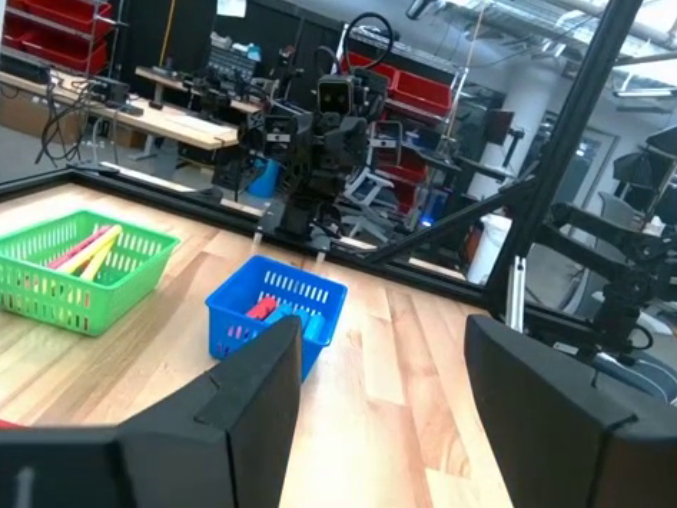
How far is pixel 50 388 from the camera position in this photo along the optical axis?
0.329 meters

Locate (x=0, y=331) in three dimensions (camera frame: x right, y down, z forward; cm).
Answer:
(-26.8, 6.2, 36.8)

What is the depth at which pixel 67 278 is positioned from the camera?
37.0 centimetres

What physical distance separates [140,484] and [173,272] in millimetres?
557

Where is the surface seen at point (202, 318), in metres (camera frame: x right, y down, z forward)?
(-0.142, 0.067, 0.484)

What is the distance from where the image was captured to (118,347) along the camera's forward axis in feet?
1.303

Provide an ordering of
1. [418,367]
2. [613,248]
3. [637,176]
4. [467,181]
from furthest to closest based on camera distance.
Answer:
[637,176], [467,181], [613,248], [418,367]

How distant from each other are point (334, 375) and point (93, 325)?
8.79 inches

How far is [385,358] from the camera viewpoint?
1.735 feet

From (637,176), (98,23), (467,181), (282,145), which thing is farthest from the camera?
(98,23)

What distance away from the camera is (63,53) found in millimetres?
4735

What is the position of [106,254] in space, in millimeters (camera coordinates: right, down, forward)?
(-240, 0, 482)

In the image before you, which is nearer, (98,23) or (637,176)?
(637,176)

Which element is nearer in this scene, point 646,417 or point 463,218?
point 646,417

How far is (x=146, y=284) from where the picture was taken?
46.8cm

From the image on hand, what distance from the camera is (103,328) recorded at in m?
0.404

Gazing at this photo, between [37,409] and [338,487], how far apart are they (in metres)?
0.211

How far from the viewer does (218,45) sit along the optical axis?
4763 millimetres

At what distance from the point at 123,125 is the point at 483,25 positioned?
3.778 m

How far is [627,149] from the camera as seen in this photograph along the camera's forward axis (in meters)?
4.501

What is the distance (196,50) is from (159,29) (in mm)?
415

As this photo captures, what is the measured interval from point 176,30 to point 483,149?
129.72 inches

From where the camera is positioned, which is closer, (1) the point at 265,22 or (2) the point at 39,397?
(2) the point at 39,397
